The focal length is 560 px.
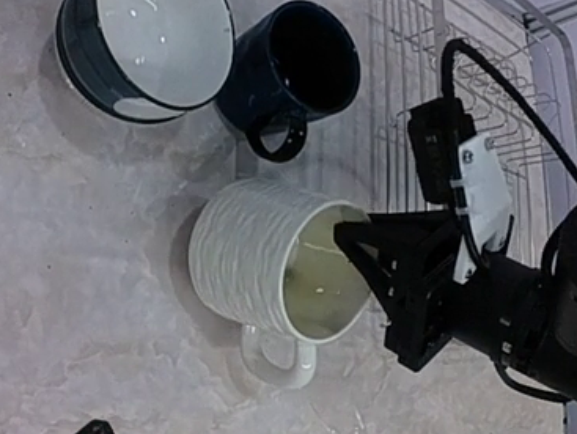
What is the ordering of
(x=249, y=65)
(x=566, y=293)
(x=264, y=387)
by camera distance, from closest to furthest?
1. (x=566, y=293)
2. (x=249, y=65)
3. (x=264, y=387)

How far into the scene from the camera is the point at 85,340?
345 mm

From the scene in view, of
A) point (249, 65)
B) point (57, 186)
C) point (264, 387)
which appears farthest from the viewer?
point (264, 387)

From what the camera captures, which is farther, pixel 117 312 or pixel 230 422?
pixel 230 422

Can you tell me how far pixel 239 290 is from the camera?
13.29 inches

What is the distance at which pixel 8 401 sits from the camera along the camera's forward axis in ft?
1.002

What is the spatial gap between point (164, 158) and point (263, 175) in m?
0.089

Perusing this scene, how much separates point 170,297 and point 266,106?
6.02 inches

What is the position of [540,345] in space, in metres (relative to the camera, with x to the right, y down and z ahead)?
(0.130, 0.069, 0.265)

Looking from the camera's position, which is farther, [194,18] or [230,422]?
[230,422]

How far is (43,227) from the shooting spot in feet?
1.109

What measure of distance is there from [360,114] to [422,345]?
29.4 cm

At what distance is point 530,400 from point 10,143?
0.668 m

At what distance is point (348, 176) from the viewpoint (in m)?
0.514

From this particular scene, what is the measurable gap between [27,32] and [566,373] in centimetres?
39.6

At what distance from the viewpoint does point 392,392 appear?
1.669ft

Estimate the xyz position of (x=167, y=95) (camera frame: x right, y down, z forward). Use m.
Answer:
(-0.075, -0.073, 0.329)

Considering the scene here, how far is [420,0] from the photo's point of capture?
25.22 inches

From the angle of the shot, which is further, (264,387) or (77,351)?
(264,387)

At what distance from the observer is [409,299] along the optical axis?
29.9cm

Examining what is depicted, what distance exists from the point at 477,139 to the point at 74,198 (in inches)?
10.05

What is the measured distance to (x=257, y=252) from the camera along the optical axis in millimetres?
325

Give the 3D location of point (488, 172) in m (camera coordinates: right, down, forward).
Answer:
(0.103, -0.022, 0.273)
